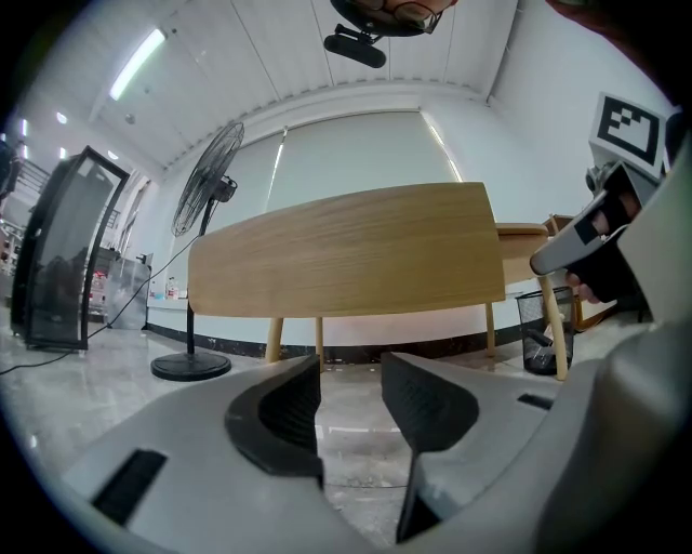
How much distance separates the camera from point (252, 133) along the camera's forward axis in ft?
5.192

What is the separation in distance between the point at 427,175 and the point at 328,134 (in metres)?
1.194

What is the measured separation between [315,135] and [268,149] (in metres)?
0.597

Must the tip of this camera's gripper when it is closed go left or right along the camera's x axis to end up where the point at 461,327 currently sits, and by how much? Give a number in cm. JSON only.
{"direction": "right", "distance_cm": 60.2}

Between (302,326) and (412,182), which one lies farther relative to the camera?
(412,182)

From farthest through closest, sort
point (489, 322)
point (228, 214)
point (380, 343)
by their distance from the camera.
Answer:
1. point (228, 214)
2. point (380, 343)
3. point (489, 322)

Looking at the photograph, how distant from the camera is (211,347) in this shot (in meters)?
0.935

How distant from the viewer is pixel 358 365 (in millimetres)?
759

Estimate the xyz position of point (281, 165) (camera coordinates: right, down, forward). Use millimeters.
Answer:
(-691, -1155, 1473)

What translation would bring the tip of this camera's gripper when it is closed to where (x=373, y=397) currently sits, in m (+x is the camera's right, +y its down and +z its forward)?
(0.077, 0.340, 0.329)

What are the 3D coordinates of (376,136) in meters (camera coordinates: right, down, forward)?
(0.314, -1.436, 1.397)

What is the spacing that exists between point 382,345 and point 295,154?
194.6 centimetres

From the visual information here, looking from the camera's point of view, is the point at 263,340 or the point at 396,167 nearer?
the point at 263,340

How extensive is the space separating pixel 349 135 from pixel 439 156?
953 millimetres

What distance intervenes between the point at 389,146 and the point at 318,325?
1.709 metres

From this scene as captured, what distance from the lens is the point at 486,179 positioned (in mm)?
916

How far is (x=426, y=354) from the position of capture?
0.735 metres

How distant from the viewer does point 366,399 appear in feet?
1.415

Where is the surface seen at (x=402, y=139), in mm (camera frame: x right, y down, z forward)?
(578, -1394, 1351)

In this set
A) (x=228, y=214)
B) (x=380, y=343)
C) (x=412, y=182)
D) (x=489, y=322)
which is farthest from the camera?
(x=228, y=214)

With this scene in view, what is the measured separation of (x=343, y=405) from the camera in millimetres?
411

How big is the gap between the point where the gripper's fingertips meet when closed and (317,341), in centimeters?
64.2

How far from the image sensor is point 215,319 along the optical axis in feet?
3.192

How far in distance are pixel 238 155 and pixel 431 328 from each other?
9.400ft

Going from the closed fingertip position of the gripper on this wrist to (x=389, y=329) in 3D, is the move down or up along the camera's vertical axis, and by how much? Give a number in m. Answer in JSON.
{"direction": "down", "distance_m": 0.232}

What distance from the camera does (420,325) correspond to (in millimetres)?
773
